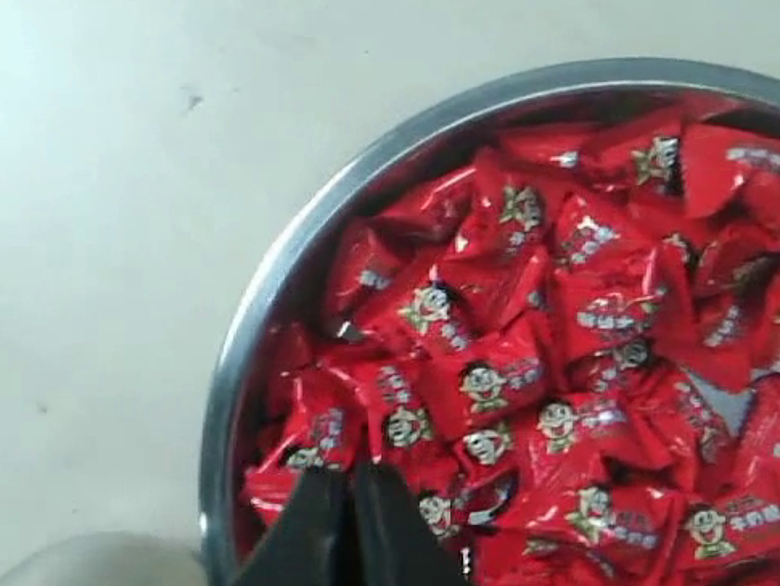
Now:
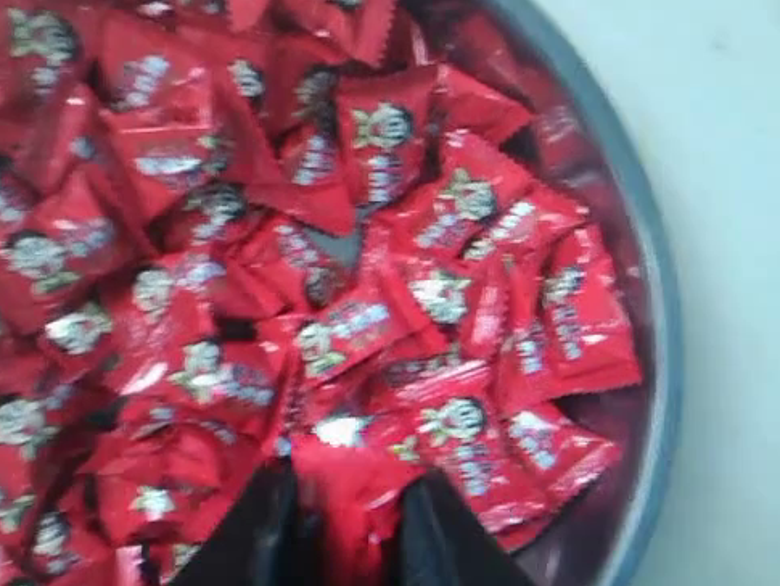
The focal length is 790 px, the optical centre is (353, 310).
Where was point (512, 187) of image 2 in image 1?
out of view
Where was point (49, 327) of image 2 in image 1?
[467, 438]
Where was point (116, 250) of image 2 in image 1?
[540, 385]
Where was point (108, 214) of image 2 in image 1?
[540, 354]
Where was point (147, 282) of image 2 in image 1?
[554, 413]
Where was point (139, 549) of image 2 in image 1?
out of view
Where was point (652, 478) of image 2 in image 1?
out of view
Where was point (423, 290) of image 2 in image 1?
out of view
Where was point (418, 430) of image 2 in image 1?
out of view
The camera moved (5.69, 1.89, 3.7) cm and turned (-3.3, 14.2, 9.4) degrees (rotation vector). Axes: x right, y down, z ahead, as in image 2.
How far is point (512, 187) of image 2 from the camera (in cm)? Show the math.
Match in image 1: out of view, so can't triangulate
Depth by eye ≈ 22.2 cm
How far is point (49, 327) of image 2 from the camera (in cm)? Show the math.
Match in image 1: (467, 438)
Lens distortion: small
Without the rotation = (467, 438) rotated by (3.3, -14.2, -9.4) degrees = (286, 387)
Shift in x = 286 − 49 = 237 px
Pixels from centre = 286 − 353 = -67 px
Depth = (focal length × move right − pixels from centre × move ahead) ÷ shift = (790 × 5.69 − (-67) × 3.7) ÷ 237 = (4495.1 − (-247.9)) ÷ 237 = 4743 ÷ 237 = 20.0 cm
